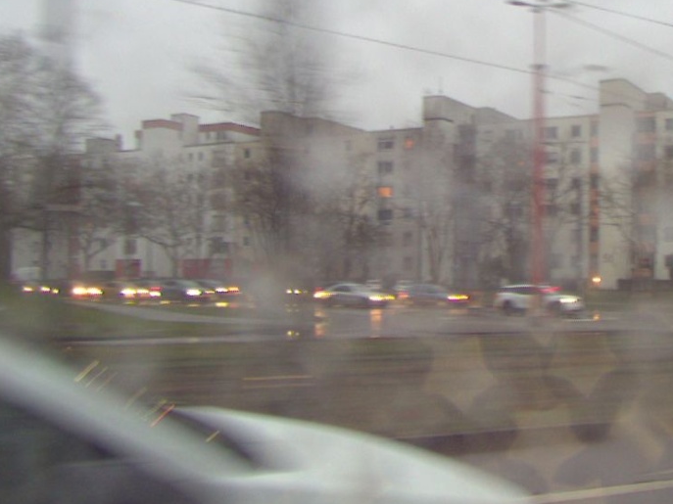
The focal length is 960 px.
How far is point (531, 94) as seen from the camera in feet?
126

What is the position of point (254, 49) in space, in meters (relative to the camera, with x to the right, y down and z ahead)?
(-1.65, -4.12, 20.93)

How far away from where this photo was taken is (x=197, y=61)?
69.8ft

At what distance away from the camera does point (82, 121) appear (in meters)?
46.8

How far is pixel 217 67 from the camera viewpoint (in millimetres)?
22368

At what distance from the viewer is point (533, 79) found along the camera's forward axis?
38230 mm

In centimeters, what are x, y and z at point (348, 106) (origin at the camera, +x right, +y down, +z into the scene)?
(33, -314, 2191)

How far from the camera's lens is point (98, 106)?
46334 millimetres

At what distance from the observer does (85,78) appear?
46.1 metres

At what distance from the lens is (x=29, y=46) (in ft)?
152

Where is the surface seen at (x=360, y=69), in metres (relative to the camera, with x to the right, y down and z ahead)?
(0.64, -3.96, 21.96)

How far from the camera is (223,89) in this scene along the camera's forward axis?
22.2m
